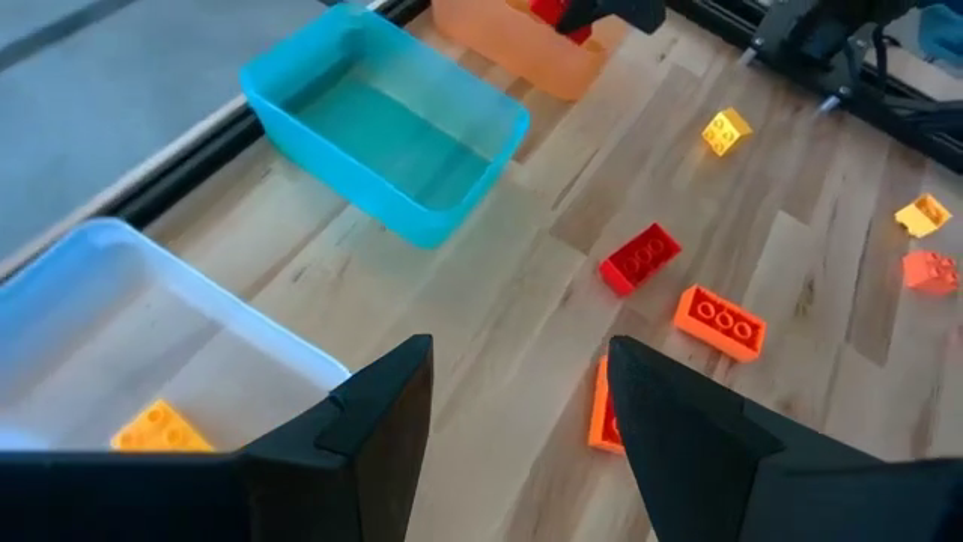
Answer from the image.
If the yellow block at column 924, row 216 and the orange block at column 713, row 318 were packed into a tray keeping their left-to-right order from the photo, which end would the yellow block at column 924, row 216 go in, left or right?
(A) left
(B) right
(B)
If the orange block at column 713, row 318 had been mistakenly moved to exactly where the yellow block at column 924, row 216 is, which way would it need to go back in the image, right or left?
(A) left
(B) right
(A)
